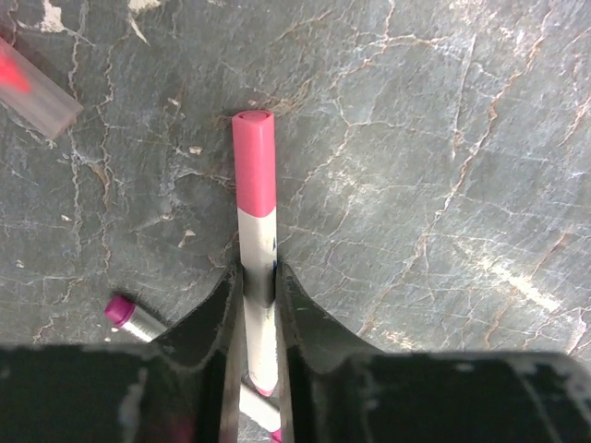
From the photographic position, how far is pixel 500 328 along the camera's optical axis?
6.90 inches

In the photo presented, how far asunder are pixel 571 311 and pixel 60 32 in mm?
209

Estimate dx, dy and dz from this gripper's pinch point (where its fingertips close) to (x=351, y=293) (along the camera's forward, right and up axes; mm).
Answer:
(11, 35, -9)

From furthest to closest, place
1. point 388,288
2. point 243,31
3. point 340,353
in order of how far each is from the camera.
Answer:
point 388,288
point 243,31
point 340,353

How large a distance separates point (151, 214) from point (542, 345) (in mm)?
175

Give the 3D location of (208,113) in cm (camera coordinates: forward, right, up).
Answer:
(11.7, -2.6, 3.2)

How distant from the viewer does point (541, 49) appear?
11.5 cm

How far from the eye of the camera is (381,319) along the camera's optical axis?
0.551 ft

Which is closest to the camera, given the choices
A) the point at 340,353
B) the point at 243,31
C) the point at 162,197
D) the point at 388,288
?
the point at 340,353

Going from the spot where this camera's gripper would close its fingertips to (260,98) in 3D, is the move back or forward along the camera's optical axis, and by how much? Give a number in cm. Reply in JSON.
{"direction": "back", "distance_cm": 3.2}

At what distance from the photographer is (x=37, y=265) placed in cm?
14.2

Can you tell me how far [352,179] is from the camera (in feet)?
0.435

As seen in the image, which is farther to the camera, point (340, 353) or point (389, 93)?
point (389, 93)

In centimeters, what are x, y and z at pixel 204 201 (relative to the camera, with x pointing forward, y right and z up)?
(13.3, -3.1, 0.7)

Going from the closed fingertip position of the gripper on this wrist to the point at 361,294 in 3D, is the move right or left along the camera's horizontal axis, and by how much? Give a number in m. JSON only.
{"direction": "right", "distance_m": 0.039}

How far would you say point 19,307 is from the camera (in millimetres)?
152

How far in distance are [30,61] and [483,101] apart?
0.131 m

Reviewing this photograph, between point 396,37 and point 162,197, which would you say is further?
point 162,197

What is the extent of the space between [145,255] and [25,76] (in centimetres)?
6.8

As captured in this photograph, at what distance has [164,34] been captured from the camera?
0.105 meters

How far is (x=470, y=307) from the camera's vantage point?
0.549 ft

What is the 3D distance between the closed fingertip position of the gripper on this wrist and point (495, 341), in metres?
0.110

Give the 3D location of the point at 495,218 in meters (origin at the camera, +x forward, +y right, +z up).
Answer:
(0.145, 0.070, 0.001)

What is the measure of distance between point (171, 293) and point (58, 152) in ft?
0.215

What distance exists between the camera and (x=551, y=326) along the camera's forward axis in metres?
0.176
